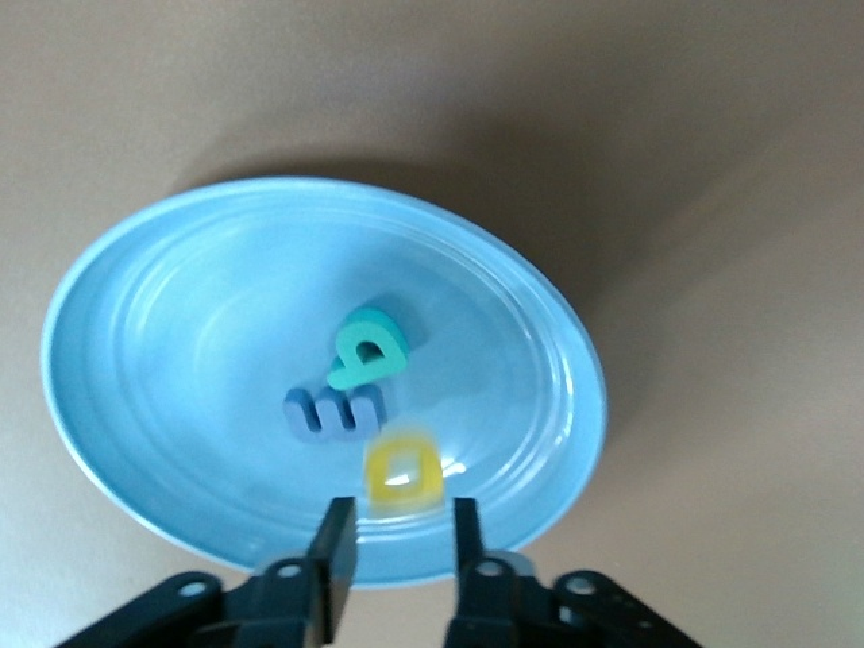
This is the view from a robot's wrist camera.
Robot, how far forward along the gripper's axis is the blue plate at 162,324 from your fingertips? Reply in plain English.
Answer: The along-axis distance from the fingertips to the blue plate at 162,324 works out to 0.9 in.
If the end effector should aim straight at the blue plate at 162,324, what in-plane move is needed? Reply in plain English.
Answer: Getting the TCP in line with the blue plate at 162,324 takes 3.4 in to the left and 2.5 in up.
